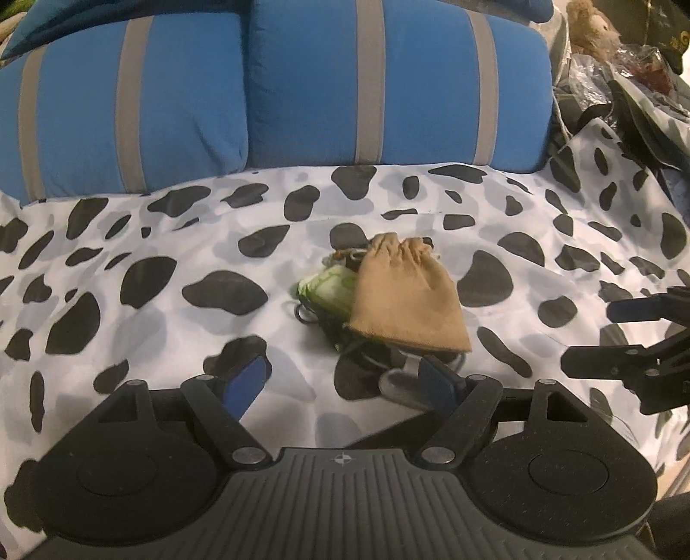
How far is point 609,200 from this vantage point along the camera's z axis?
0.435m

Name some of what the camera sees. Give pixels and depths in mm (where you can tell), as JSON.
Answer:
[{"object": "cord", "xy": [400, 379]}, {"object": "tan drawstring pouch", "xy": [405, 297], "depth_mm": 260}, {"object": "plush toy", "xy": [591, 30]}, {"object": "cow-print sheet", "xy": [172, 258], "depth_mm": 318}]

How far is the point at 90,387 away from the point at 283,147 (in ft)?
1.413

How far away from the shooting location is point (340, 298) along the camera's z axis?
288 millimetres

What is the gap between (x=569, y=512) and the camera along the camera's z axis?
36 millimetres

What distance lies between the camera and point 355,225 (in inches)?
15.54

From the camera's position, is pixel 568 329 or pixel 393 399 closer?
pixel 393 399

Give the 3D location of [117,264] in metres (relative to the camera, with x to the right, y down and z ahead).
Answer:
(-0.265, -0.027, 0.312)

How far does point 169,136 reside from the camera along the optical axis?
1.304 ft

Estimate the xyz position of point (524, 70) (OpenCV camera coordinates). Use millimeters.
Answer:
(349, -414, 433)

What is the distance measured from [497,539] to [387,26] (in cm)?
57.5

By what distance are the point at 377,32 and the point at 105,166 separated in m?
0.482

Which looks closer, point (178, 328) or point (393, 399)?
point (393, 399)

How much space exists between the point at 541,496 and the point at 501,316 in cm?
28.6

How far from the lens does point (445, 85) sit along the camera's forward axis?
43.7 centimetres

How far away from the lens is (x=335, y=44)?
0.388 meters

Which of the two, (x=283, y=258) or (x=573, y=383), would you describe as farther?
(x=283, y=258)

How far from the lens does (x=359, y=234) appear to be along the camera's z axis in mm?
383
